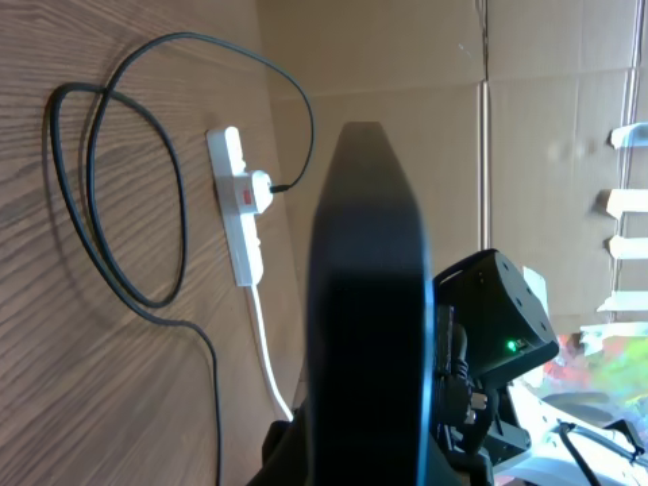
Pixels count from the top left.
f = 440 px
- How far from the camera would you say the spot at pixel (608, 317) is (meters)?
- 1.003 meters.
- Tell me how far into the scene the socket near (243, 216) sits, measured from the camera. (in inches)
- 22.6 inches.
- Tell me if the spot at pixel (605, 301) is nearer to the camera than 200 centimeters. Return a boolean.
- True
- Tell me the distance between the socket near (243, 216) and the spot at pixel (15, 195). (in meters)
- 0.331 meters.
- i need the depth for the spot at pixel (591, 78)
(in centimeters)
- 83.8 centimeters.
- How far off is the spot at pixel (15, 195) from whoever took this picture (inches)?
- 9.9 inches.
